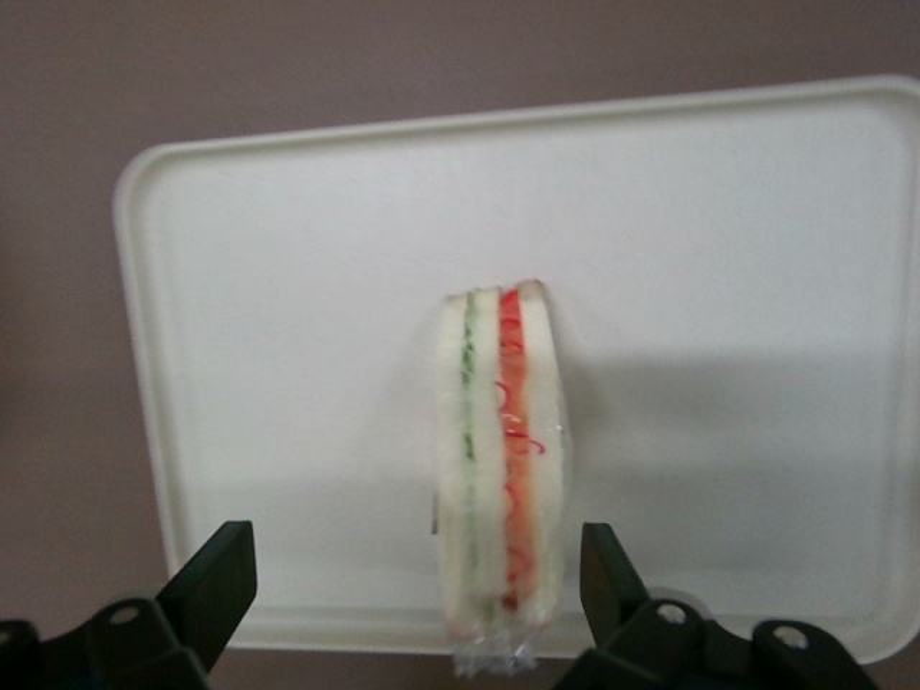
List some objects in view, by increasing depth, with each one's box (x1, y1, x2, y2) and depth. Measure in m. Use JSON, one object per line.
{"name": "wrapped sandwich", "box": [437, 280, 565, 674], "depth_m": 0.215}
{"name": "white plastic tray", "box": [115, 78, 920, 661], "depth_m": 0.255}

